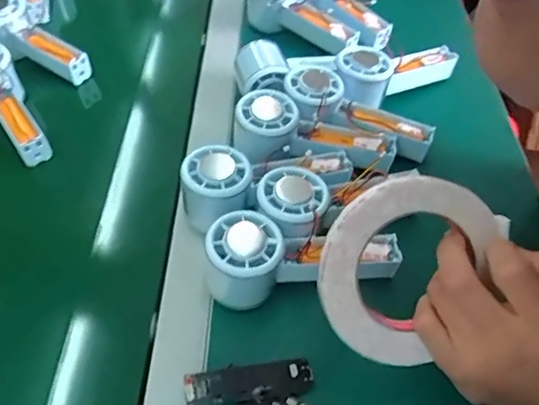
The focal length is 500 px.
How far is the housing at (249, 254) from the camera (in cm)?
39.0
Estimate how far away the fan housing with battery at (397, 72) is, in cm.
52.8
